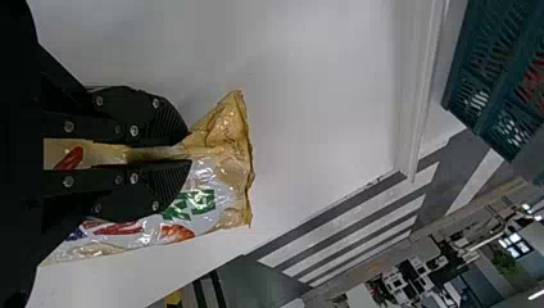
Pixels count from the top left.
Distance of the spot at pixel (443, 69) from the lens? about 36.5 cm
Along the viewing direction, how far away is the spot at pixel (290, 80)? about 27.2 cm
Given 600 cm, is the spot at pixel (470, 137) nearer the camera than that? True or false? true
